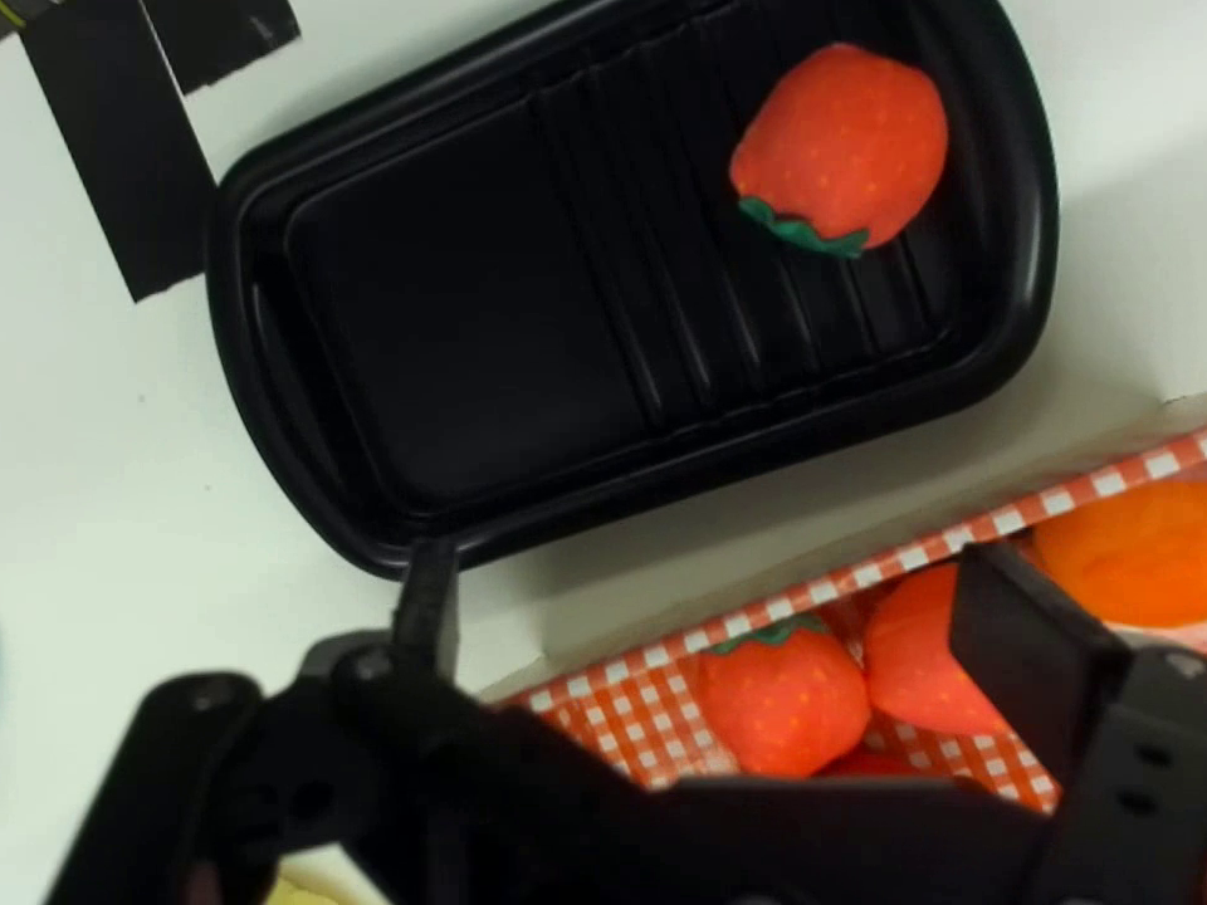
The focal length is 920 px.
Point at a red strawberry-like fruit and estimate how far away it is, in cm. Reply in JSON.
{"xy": [840, 152], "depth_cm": 23.8}
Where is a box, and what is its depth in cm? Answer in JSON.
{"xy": [622, 708], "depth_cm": 33.1}
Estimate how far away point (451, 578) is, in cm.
14.6
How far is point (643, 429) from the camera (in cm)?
31.0
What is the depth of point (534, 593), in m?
0.333
